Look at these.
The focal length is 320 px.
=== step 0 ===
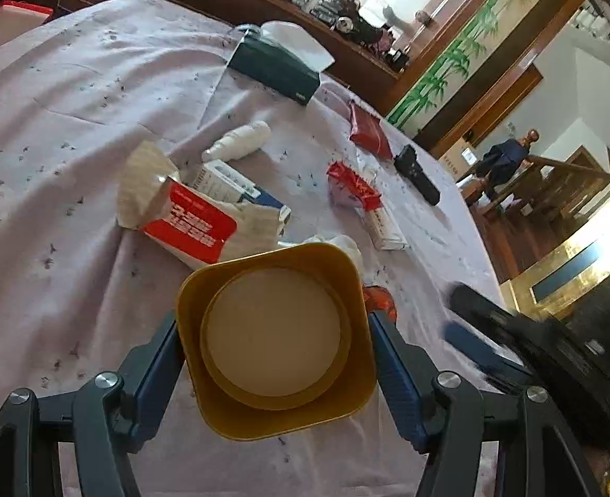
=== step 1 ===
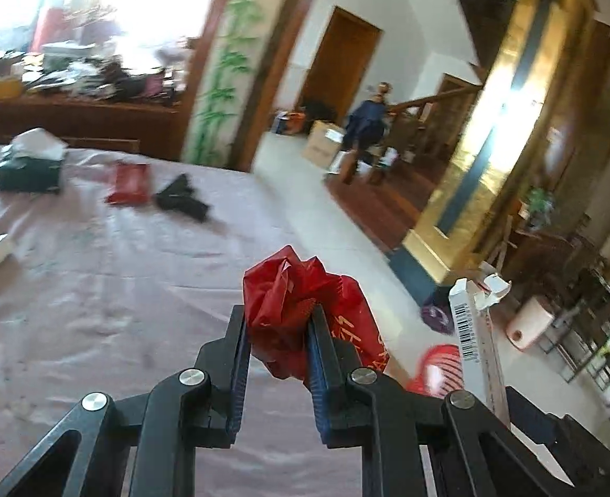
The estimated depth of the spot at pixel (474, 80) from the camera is 409.6 centimetres.
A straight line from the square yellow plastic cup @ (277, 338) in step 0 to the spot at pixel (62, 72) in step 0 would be 35.3 centimetres long.
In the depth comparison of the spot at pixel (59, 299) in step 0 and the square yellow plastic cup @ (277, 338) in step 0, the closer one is the square yellow plastic cup @ (277, 338) in step 0.
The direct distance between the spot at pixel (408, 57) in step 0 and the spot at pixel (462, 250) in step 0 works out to 60.0 centimetres.
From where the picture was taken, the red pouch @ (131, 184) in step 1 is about 55.8 centimetres away.
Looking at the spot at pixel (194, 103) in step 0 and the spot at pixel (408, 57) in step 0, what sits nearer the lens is the spot at pixel (194, 103) in step 0.
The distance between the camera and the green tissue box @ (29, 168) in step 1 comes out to 40.1 centimetres.
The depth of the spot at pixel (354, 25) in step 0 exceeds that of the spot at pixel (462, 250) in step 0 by 15.2 centimetres.
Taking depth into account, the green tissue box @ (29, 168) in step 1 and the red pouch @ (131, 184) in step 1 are 21.4 centimetres apart.
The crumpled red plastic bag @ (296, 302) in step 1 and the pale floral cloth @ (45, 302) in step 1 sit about 37.2 centimetres from each other.
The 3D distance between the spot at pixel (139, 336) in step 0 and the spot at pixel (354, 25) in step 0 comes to 84.1 centimetres.
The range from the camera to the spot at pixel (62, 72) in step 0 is 23.4 centimetres.
